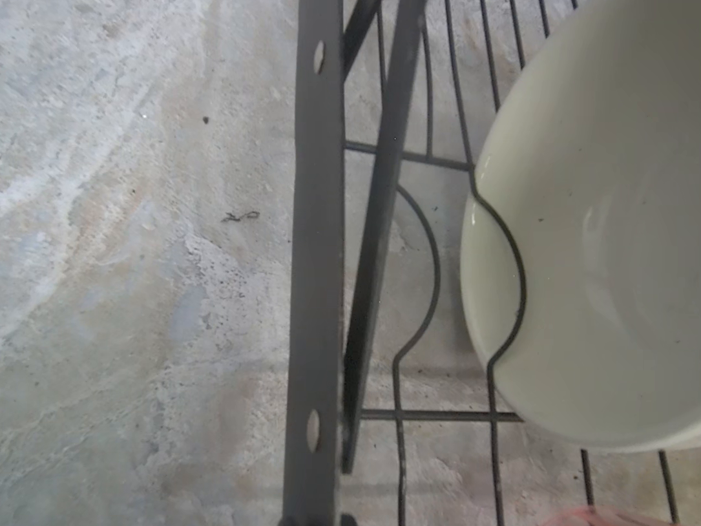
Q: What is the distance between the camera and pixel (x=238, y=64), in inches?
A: 7.4 in.
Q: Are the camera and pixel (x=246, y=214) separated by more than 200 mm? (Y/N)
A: N.
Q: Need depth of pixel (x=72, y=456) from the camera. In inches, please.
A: 4.8 in.
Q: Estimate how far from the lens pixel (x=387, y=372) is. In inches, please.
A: 6.4 in.
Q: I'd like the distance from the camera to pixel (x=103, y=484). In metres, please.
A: 0.121 m.
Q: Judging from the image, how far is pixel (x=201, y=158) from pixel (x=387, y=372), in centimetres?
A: 10.5 cm.
